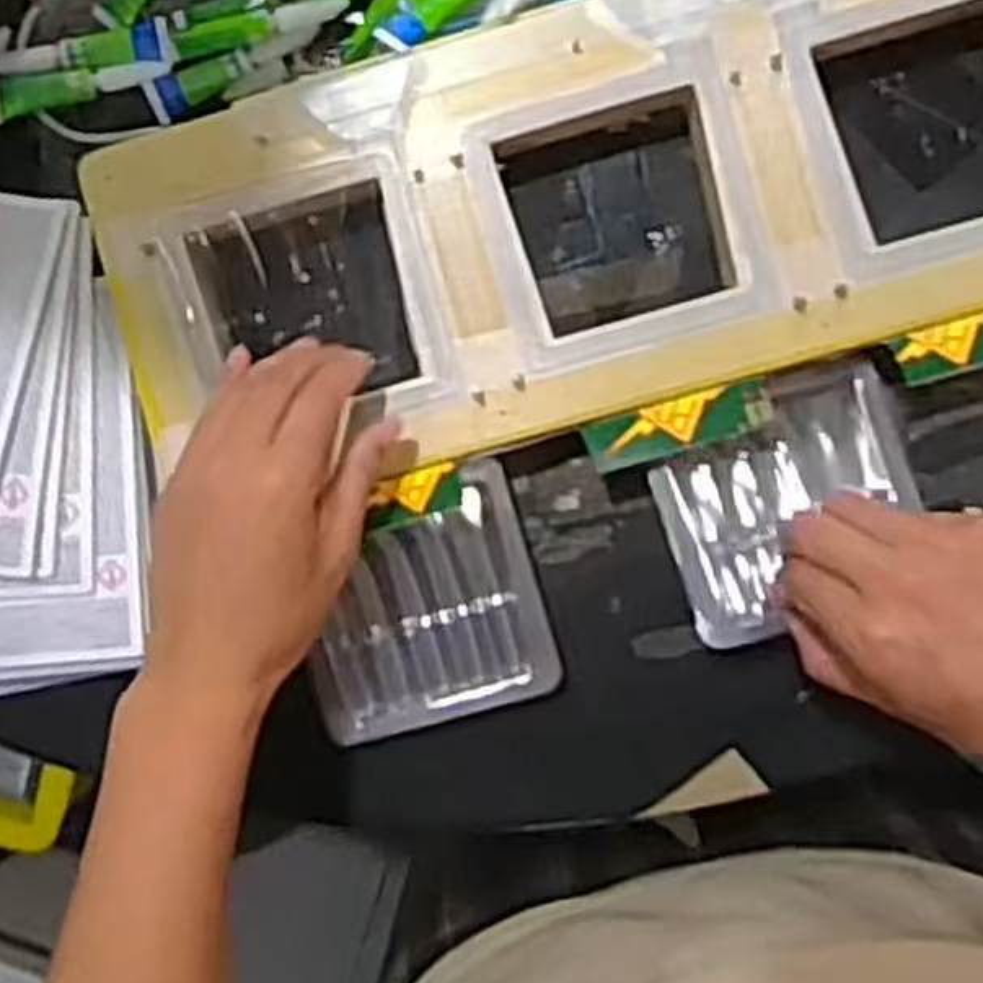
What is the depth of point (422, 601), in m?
0.54
